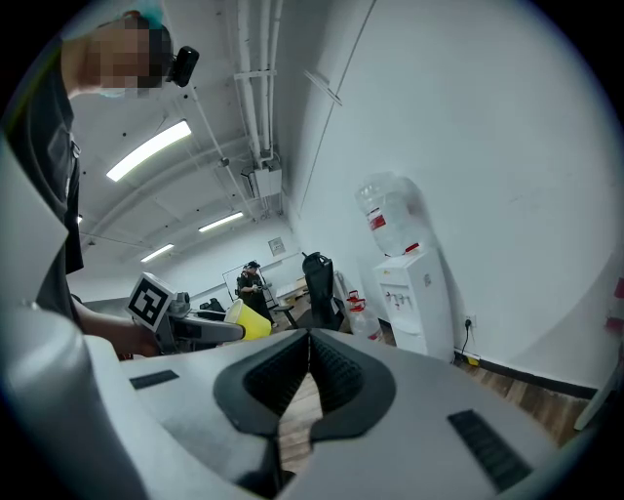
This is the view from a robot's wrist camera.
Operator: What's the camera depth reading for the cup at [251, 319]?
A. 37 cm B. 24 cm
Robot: B.
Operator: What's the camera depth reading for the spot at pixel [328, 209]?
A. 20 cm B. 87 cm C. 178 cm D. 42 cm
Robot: C.
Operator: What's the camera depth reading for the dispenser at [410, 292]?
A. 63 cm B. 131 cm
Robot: A.
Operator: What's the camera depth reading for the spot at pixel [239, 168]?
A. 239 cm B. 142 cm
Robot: A.
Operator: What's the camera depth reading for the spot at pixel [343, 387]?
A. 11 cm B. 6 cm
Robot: B.
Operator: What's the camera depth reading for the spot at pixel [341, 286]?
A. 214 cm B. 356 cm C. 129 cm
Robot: A.
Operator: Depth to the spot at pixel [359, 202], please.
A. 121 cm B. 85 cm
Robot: B.
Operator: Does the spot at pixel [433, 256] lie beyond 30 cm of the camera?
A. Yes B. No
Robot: A.
